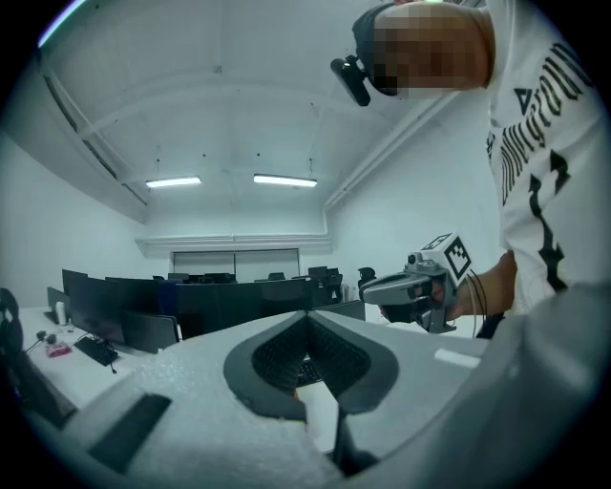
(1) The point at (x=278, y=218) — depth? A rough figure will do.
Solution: 3.9 m
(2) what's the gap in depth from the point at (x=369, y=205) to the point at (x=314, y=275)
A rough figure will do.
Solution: 0.8 m
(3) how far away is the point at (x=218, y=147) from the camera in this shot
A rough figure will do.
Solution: 2.2 m
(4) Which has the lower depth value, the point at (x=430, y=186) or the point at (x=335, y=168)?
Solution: the point at (x=430, y=186)
